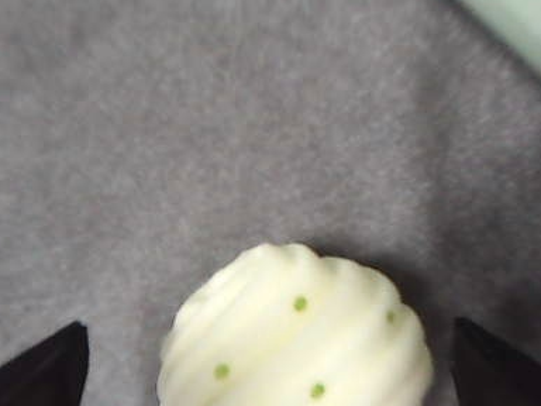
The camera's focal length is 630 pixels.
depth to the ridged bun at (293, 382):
5 in
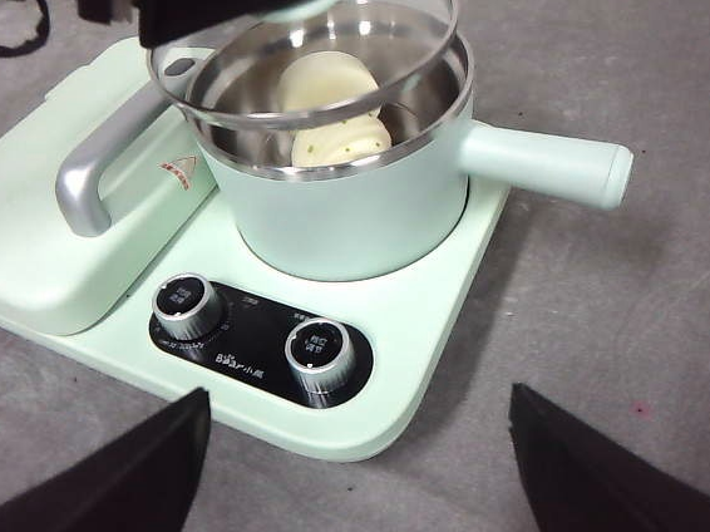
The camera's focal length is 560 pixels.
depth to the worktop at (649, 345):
13 in
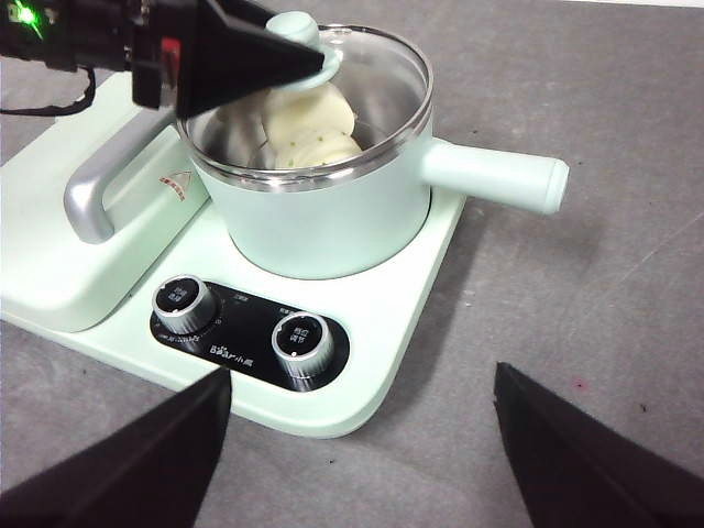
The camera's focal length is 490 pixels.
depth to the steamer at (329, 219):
11 in
